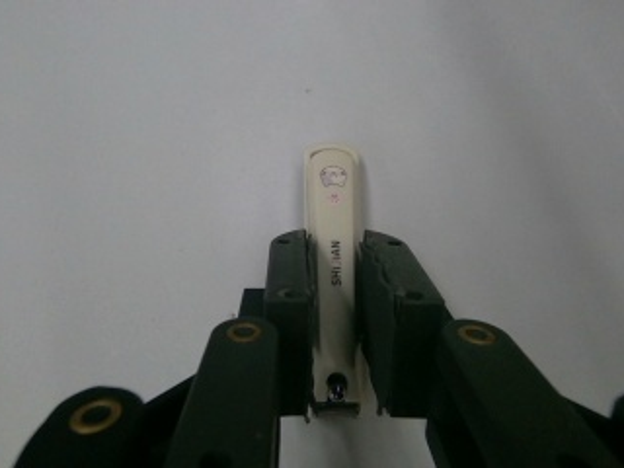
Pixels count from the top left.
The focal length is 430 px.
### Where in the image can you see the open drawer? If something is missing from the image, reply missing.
missing

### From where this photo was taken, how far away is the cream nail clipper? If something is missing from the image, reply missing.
The depth is 0.088 m.

